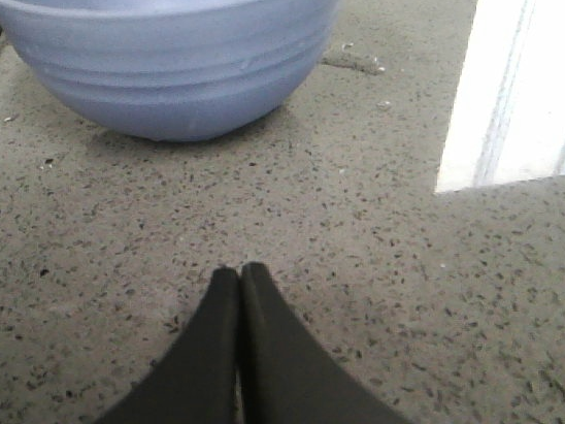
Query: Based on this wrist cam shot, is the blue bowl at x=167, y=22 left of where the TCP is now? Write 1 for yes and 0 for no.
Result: 1
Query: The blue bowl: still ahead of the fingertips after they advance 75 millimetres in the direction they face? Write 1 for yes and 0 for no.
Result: 0
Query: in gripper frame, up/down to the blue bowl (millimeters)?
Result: 58 up
